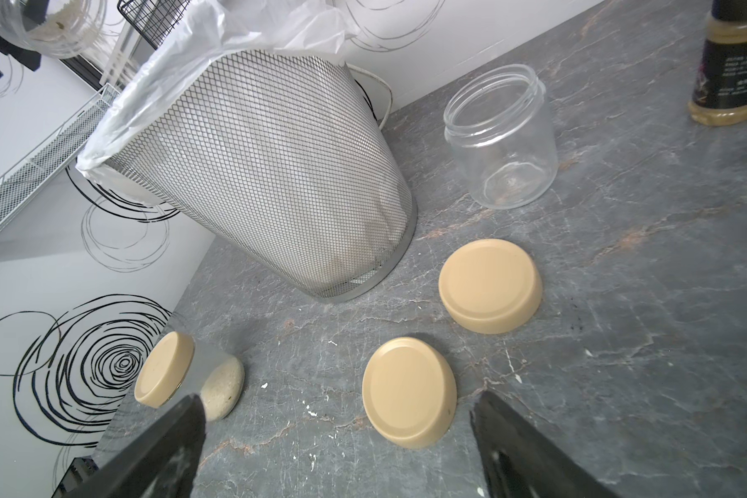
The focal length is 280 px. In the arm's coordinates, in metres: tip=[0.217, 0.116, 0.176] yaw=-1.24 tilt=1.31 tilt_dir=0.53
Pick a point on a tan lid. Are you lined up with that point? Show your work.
Tan lid: at (408, 381)
Where the gripper would land if it went straight down: (491, 476)
Gap right in the picture ≈ -0.043 m
Gap up in the picture ≈ 0.063 m
Picture right, in the arm's axes = (cos(yaw), sin(yaw)) = (cos(-1.24), sin(-1.24)) = (0.325, -0.946)
Picture up, in the arm's axes = (-sin(yaw), cos(yaw)) = (0.946, 0.325)
Move = gap right * picture right + gap up * picture up = -0.043 * (0.325, -0.946) + 0.063 * (0.946, 0.325) = (0.046, 0.061) m
Target = tip + move = (0.217, 0.116) + (0.046, 0.061) = (0.263, 0.177) m
Length of the move = sqrt(0.046^2 + 0.061^2) = 0.076 m
Lined up (within 0.02 m)? 0.076 >= 0.02, so no
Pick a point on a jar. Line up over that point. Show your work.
Jar: at (499, 127)
Where the gripper would land if it went straight down: (491, 476)
Gap right in the picture ≈ 0.106 m
Gap up in the picture ≈ 0.197 m
Picture right, in the arm's axes = (cos(yaw), sin(yaw)) = (cos(-1.24), sin(-1.24)) = (0.325, -0.946)
Picture up, in the arm's axes = (-sin(yaw), cos(yaw)) = (0.946, 0.325)
Move = gap right * picture right + gap up * picture up = 0.106 * (0.325, -0.946) + 0.197 * (0.946, 0.325) = (0.221, -0.036) m
Target = tip + move = (0.217, 0.116) + (0.221, -0.036) = (0.438, 0.080) m
Length of the move = sqrt(0.221^2 + (-0.036)^2) = 0.224 m
Lined up already (within 0.02 m)? 0.224 >= 0.02, so no
